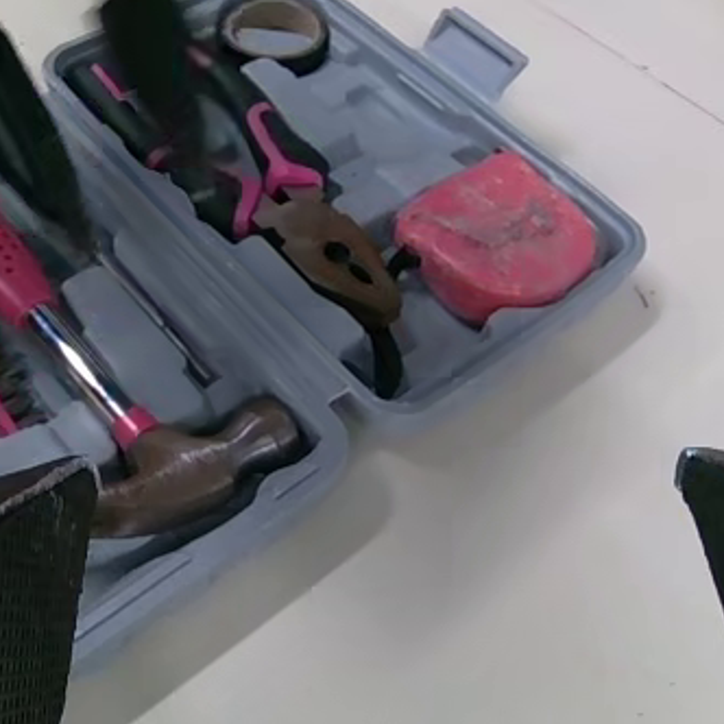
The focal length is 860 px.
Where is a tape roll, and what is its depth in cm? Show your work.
Pixel: (280, 29)
Edges: (219, 21), (330, 43)
Apparent span = sqrt((330 - 219)**2 + (43 - 21)**2) = 113 px
Real span ~ 4.5 cm
Depth = focal length * real span / apparent span = 860 * 4.5 / 113 = 34.2 cm
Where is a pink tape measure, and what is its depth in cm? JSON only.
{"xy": [498, 238], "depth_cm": 26.9}
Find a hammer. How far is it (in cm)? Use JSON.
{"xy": [184, 476], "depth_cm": 22.1}
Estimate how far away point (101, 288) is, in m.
0.260
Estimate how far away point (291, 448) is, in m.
0.231
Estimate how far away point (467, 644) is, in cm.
22.1
